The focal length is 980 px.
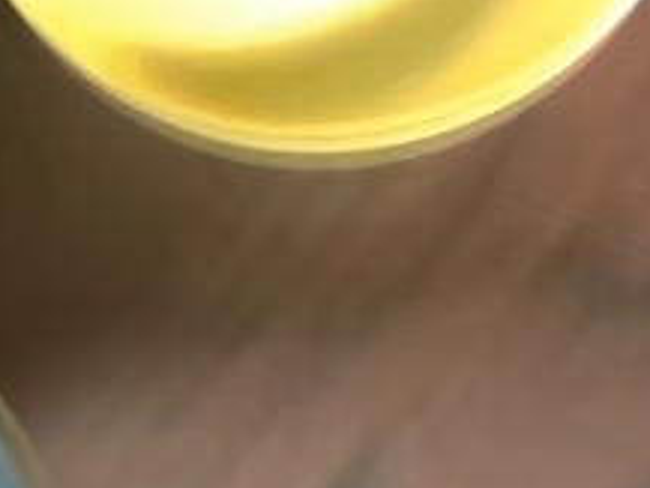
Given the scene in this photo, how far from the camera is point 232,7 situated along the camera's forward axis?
211 millimetres

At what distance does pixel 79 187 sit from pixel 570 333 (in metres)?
0.104

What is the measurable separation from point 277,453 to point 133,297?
0.144 feet

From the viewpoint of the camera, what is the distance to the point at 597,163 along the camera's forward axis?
8.52 inches

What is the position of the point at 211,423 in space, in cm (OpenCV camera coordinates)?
(-2.3, 3.7, 20.1)

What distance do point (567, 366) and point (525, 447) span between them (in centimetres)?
1.8

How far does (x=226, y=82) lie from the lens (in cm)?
20.9

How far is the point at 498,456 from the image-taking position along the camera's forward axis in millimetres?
207

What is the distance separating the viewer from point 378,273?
20.9 centimetres

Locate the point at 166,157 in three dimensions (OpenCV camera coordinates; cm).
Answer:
(-3.4, -1.8, 20.7)

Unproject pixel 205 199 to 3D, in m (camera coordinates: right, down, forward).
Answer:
(-0.025, -0.009, 0.207)

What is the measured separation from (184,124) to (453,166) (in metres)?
0.056

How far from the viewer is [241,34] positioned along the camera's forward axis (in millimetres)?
211

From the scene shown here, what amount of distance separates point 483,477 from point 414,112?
0.243 feet

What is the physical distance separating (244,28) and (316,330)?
0.214ft

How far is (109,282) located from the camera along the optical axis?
202mm

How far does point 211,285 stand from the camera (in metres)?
0.205

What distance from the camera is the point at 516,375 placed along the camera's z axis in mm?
209
